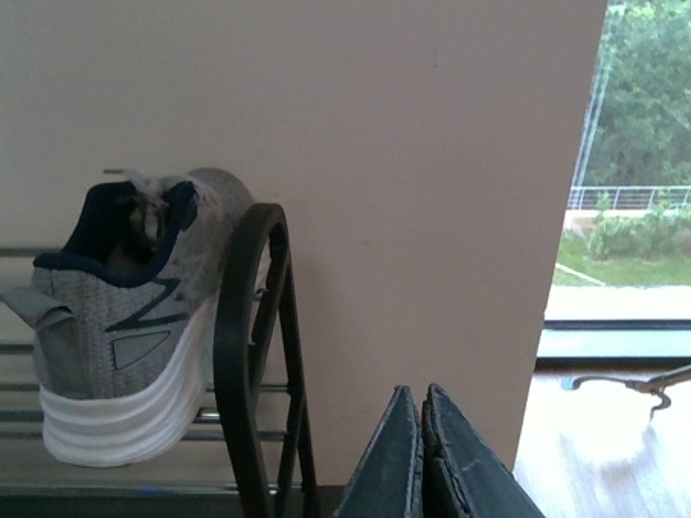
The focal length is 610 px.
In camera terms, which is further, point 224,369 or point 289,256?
point 289,256

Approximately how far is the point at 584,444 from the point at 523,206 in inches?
22.33

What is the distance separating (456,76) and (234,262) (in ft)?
0.692

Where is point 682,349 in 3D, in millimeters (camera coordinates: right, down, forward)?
(579, 156, 1012)

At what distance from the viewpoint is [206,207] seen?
36.2 cm

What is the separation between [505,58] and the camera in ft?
1.403

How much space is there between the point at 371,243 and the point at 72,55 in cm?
26.5

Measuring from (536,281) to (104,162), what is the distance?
37.6 cm

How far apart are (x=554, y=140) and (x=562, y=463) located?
23.44 inches

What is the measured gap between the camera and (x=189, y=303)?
1.077 feet

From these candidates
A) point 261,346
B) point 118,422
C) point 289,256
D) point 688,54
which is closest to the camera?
point 118,422

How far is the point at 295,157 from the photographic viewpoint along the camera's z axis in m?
0.477

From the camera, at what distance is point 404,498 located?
71mm

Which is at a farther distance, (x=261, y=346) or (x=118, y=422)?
(x=261, y=346)

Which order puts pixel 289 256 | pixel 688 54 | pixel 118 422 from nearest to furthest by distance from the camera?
pixel 118 422, pixel 289 256, pixel 688 54

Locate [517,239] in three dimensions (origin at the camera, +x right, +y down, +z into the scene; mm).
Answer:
(147, -16, 513)

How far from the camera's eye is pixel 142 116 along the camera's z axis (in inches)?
18.22

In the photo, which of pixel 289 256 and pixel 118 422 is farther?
pixel 289 256

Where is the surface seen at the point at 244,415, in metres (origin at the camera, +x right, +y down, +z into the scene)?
(-0.054, 0.085, 0.331)

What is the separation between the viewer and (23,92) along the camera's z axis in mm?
457

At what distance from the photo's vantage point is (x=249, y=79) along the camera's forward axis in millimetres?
444

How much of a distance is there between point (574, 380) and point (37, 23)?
0.900 metres

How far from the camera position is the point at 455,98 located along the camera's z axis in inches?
17.54
